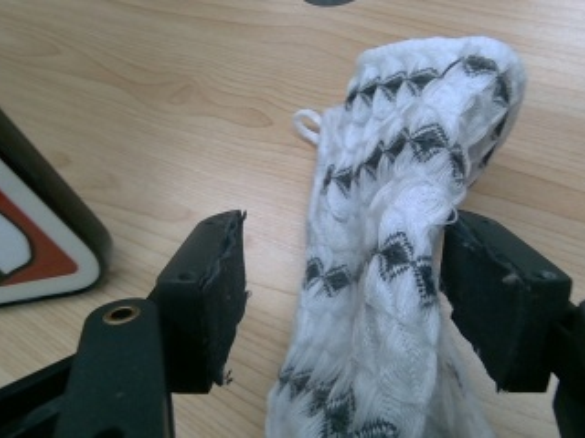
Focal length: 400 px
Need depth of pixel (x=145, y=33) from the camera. 9.7 in.
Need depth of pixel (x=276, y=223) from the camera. 6.8 in.
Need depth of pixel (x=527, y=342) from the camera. 2.7 in.
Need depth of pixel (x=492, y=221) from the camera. 3.5 in.
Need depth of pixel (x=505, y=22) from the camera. 7.3 in.
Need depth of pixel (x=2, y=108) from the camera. 9.8 in.
